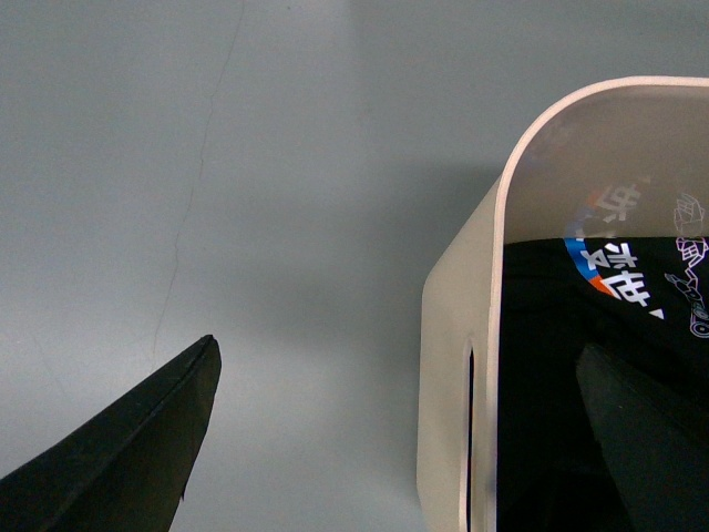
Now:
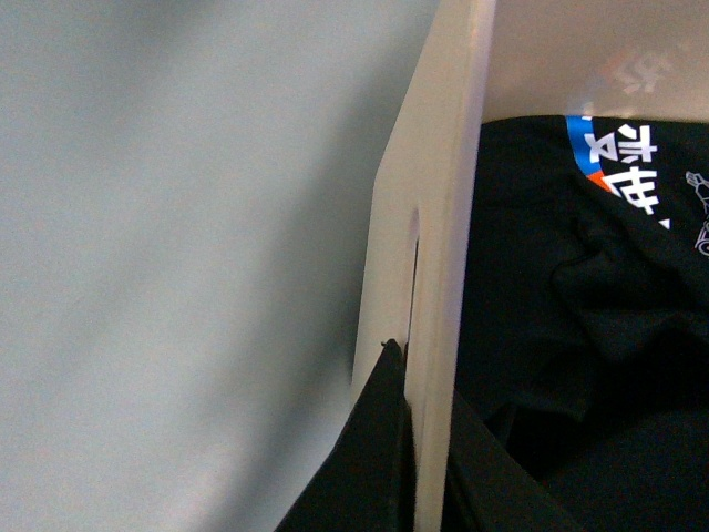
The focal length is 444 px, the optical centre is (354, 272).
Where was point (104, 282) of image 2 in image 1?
[225, 374]
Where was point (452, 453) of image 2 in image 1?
on the gripper
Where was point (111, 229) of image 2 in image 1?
[231, 327]
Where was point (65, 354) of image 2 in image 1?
hidden
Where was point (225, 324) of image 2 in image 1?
[332, 411]
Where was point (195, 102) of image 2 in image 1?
[301, 215]
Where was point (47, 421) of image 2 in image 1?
hidden
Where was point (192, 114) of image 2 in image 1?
[299, 225]
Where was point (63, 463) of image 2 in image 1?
out of view
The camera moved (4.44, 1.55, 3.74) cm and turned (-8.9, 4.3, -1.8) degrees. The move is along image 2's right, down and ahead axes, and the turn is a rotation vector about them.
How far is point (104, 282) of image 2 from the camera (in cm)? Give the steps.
Match in image 1: (225, 374)
Lens distortion: small
With the camera's turn undone = (225, 374) rotated by (8.9, -4.3, 1.8) degrees = (189, 300)
Parallax in x = 189 - 104 = 85 px
Pixels from centre = 189 - 354 = -165 px
Depth = (focal length * move right - pixels from centre * move ahead) / parallax = (444 * 4.44 - (-165) * 3.74) / 85 = (1971.36 - (-617.1)) / 85 = 2588.46 / 85 = 30.5 cm
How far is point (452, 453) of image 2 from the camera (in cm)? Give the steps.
Match in image 1: it moves with the camera, so can't triangulate
Depth by eye ≈ 6.5 cm
